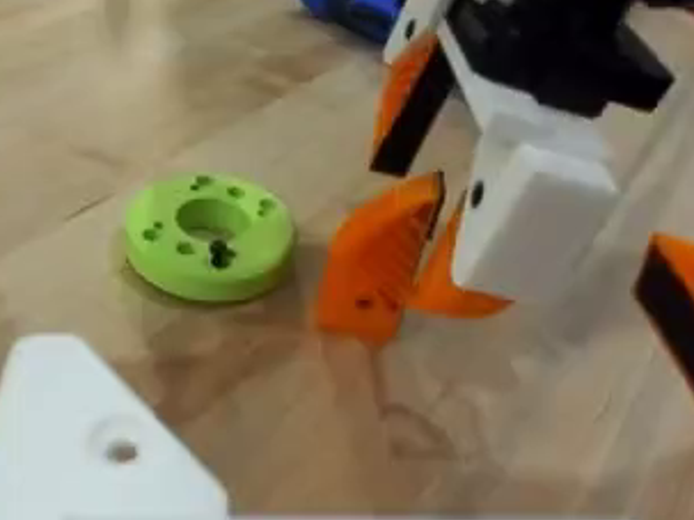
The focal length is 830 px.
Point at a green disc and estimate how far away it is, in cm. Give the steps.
Pixel: (209, 266)
Edges: (127, 238), (294, 238)
Span in the image = 294 − 127 = 167 px
Real span ≈ 8.4 cm
Depth = focal length × real span / span in the image = 830 × 8.4 / 167 = 41.7 cm
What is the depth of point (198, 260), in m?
0.403
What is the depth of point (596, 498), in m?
0.350
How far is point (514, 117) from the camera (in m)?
0.268
